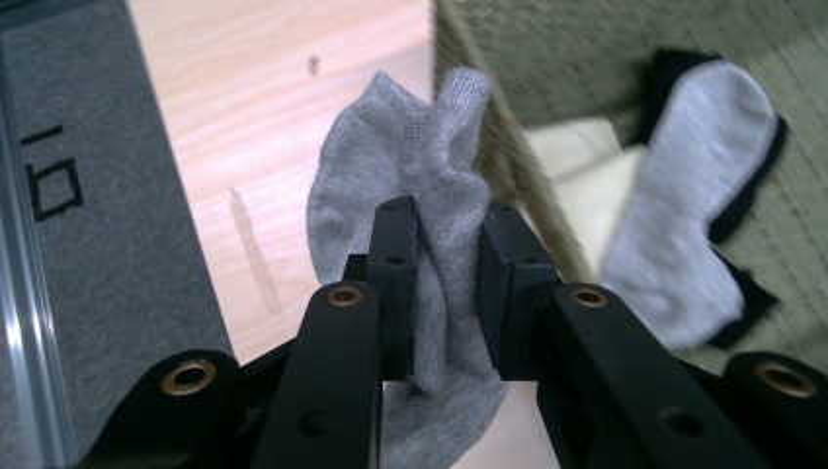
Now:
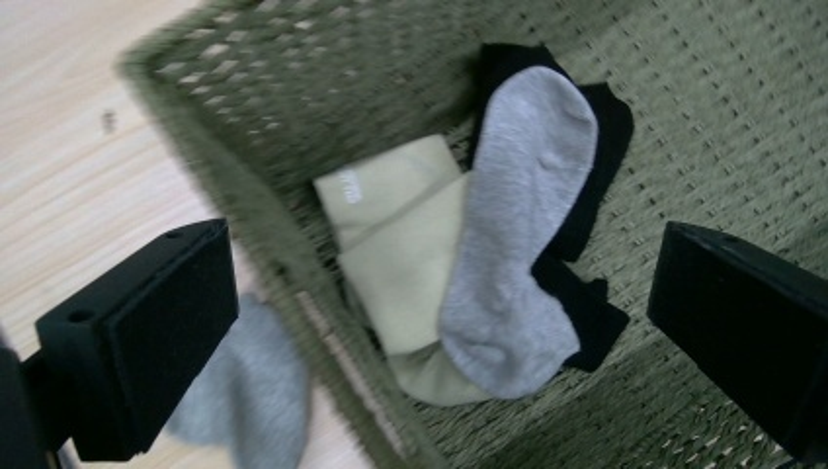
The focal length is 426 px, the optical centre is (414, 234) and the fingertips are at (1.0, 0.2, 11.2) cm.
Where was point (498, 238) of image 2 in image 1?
[676, 199]
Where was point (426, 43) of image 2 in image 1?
[607, 40]
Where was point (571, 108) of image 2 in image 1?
[748, 102]
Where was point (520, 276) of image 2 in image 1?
[696, 232]
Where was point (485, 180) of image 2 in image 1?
[666, 152]
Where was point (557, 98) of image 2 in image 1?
[735, 94]
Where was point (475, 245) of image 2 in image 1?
[646, 208]
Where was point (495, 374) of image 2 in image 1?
[654, 319]
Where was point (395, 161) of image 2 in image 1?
[565, 133]
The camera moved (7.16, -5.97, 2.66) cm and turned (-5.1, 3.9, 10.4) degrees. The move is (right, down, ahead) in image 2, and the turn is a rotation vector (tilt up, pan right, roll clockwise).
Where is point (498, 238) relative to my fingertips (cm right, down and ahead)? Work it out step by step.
Same point in image 1: (676, 199)
Lens distortion: small
Corrected for the turn = (676, 199) rotated by (5.1, -3.9, -10.4) degrees = (628, 119)
Parallax in x = 628 − 498 = 130 px
Pixels from centre = 628 − 414 = 214 px
Depth = (focal length × move right − pixels from centre × move ahead) / parallax = (426 × 7.16 − 214 × 2.66) / 130 = (3050.16 − 569.24) / 130 = 2480.92 / 130 = 19.1 cm
Right of the camera = (x − centre x) × depth / focal length = (498 − 414) × 19.1 / 426 = 3.8 cm
Down from the camera = (y − centre y) × depth / focal length = (238 − 234) × 19.1 / 426 = 0.2 cm
Offset = (right, down, depth) − fingertips = (3.8, 0.2, 19.1) − (1.0, 0.2, 11.2) = (2.8, 0.0, 7.9) cm
Between the fingers? no
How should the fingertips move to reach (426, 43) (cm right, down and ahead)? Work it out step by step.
Same point in image 1: (607, 40)
Lens distortion: small
Corrected for the turn = (607, 40) rotated by (5.1, -3.9, -10.4) degrees = (540, -32)
Parallax in x = 540 − 426 = 114 px
Pixels from centre = 540 − 414 = 126 px
Depth = (focal length × move right − pixels from centre × move ahead) / parallax = (426 × 7.16 − 126 × 2.66) / 114 = (3050.16 − 335.16) / 114 = 2715 / 114 = 23.8 cm
Right of the camera = (x − centre x) × depth / focal length = (426 − 414) × 23.8 / 426 = 0.7 cm
Down from the camera = (y − centre y) × depth / focal length = (43 − 234) × 23.8 / 426 = -10.7 cm
Offset = (right, down, depth) − fingertips = (0.7, -10.7, 23.8) − (1.0, 0.2, 11.2) = (-0.3, -10.9, 12.6) cm
Between the fingers? no
